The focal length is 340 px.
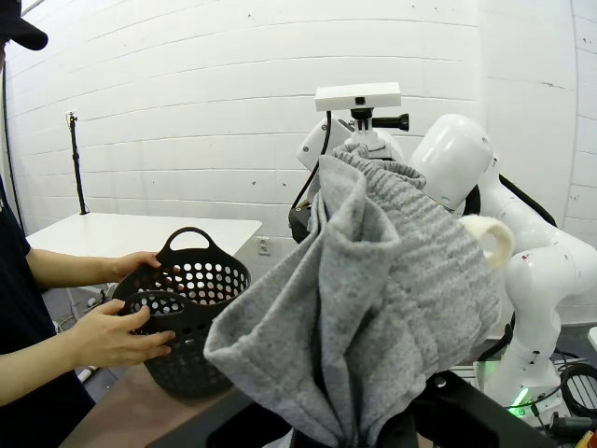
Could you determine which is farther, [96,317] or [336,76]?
[336,76]

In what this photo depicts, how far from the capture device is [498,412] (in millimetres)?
71

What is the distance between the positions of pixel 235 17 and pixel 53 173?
5.958ft

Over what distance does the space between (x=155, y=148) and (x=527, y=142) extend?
2.128 meters

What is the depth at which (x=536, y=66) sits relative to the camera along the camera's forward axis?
1.315 metres

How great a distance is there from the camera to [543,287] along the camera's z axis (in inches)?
18.96

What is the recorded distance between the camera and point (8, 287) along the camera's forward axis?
379 millimetres

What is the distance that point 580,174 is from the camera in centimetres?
143.2

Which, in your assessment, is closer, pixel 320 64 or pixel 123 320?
pixel 123 320

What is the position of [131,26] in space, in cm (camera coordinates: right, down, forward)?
(-103.9, -125.9, 166.0)

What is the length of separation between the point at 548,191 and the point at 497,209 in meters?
1.349

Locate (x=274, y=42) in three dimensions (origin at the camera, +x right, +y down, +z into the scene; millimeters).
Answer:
(-119, -969, 1576)

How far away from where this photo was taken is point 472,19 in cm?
133.0

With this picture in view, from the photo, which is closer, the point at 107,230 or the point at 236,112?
the point at 107,230

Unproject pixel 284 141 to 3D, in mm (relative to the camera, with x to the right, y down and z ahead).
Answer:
(-66, -455, 1728)

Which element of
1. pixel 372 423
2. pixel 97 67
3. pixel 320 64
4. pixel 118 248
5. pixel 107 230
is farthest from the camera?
pixel 97 67

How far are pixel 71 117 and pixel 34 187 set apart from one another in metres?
1.287

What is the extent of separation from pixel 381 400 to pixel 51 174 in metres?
2.881

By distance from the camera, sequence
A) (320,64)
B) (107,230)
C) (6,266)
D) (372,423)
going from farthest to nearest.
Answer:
1. (320,64)
2. (107,230)
3. (6,266)
4. (372,423)

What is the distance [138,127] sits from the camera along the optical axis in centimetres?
186.2

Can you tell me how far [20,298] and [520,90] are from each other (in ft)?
6.764

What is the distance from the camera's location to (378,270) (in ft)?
0.256

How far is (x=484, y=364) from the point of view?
2.378 ft
